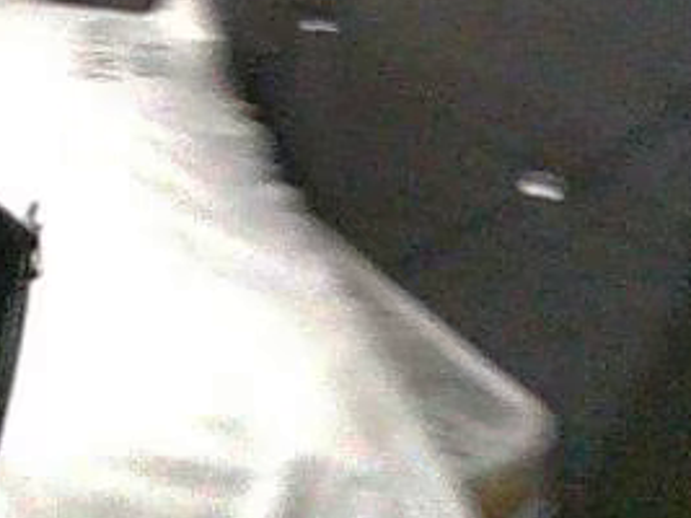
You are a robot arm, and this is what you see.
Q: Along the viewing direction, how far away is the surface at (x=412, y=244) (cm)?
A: 87.2 cm
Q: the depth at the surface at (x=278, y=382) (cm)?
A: 53.6 cm
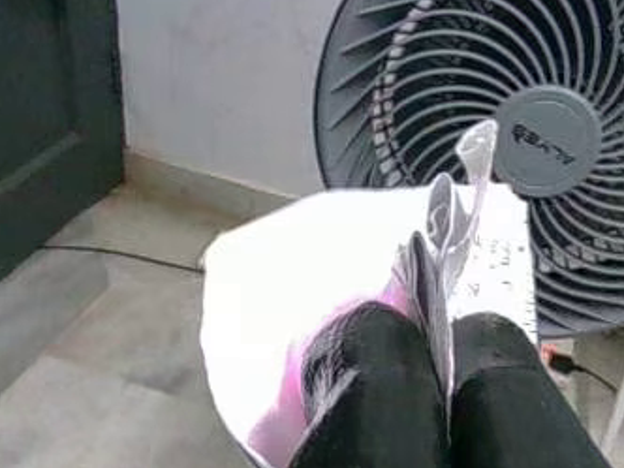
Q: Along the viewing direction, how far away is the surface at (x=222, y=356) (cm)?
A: 11.7 cm
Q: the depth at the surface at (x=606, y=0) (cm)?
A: 40.3 cm
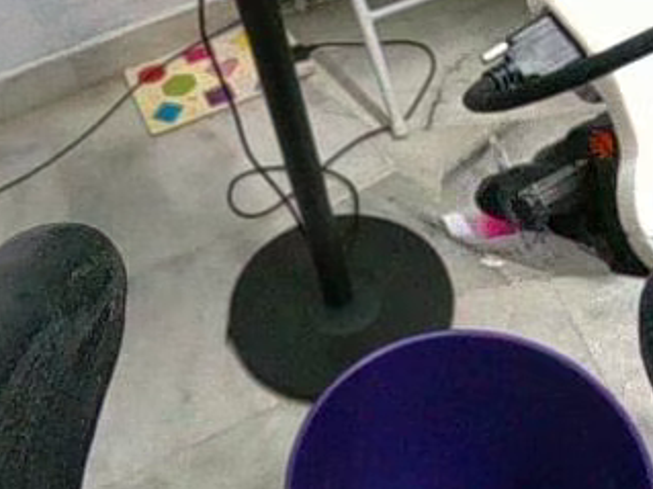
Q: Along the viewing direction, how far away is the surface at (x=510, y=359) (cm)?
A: 69.5 cm
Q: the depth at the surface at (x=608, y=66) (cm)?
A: 23.6 cm
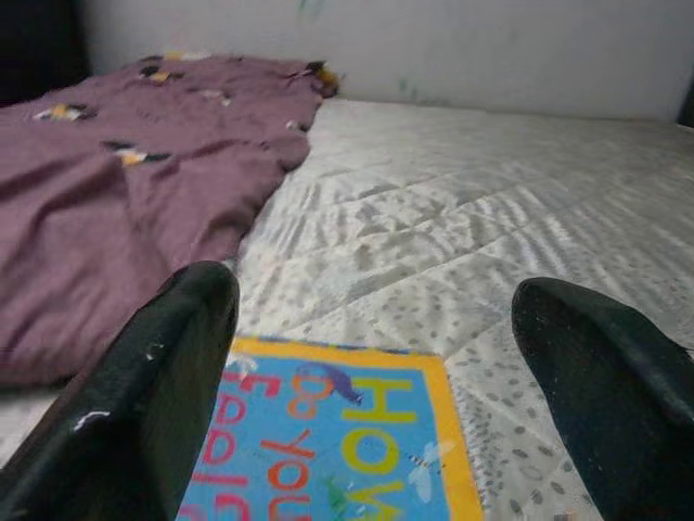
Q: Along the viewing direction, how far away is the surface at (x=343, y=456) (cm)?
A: 24.0 cm
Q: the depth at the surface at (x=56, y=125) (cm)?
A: 78.3 cm
